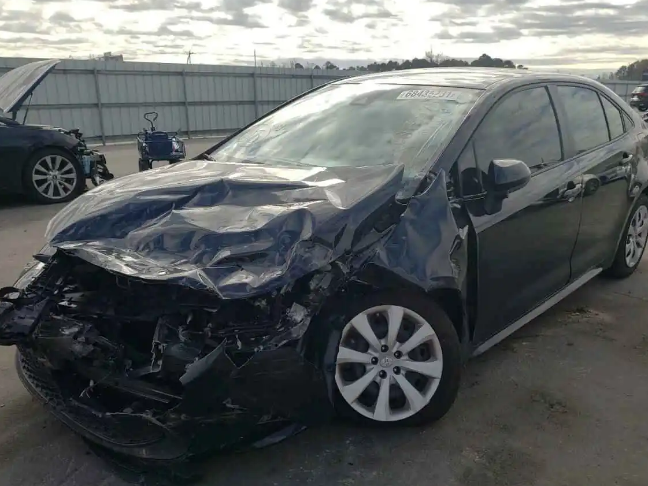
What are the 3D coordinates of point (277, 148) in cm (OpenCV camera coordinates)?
(-28, -57, 371)

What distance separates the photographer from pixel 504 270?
321cm

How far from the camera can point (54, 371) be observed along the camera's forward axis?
2574 mm

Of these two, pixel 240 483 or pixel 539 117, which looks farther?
pixel 539 117

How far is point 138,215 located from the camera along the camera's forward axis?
2.75m

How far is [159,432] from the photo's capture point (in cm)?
229

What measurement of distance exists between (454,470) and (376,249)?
1.00 meters

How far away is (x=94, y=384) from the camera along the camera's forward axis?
252 cm

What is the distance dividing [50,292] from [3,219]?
548 centimetres

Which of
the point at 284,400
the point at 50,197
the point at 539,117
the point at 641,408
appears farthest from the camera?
the point at 50,197

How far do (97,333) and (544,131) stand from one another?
279 centimetres

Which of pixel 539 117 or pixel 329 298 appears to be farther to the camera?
pixel 539 117

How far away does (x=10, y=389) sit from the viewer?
10.7 ft

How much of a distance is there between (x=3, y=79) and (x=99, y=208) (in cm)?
868

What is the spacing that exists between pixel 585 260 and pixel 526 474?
2.01 m

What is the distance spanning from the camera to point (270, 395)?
2.32m

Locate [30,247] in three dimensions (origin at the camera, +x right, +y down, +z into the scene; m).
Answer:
(-2.96, 0.04, 6.12)

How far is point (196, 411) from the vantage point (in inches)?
88.2

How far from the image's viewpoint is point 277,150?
12.1 ft

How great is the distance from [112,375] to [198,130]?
64.3 ft

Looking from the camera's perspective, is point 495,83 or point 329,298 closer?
point 329,298

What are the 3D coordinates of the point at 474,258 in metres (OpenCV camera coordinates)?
(0.74, 0.08, 2.98)

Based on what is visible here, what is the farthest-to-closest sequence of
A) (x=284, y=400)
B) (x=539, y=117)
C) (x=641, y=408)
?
1. (x=539, y=117)
2. (x=641, y=408)
3. (x=284, y=400)
